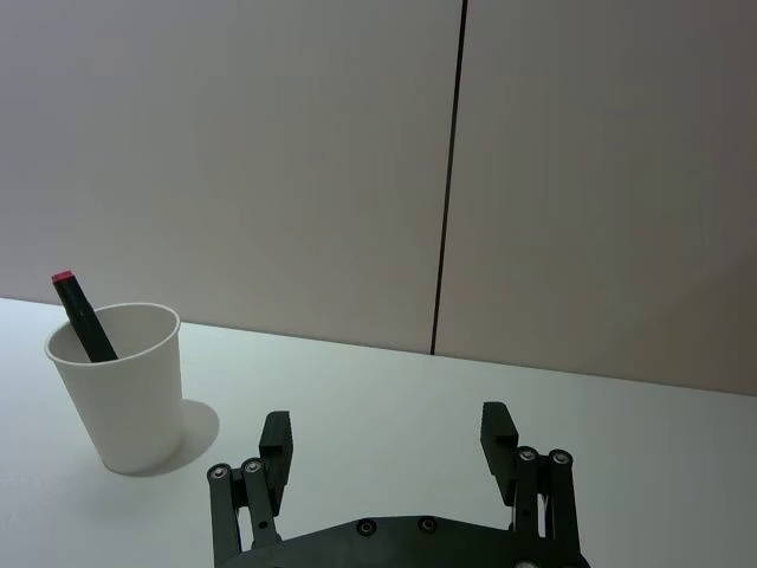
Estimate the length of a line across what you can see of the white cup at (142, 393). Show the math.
Physical size ≈ 12.8 cm
Endpoints: (98, 309), (173, 450)
Apparent size = sqrt((173 - 98)^2 + (450 - 309)^2) = 160 px
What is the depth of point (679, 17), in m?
0.35
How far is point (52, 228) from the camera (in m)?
0.55
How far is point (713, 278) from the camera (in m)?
0.43
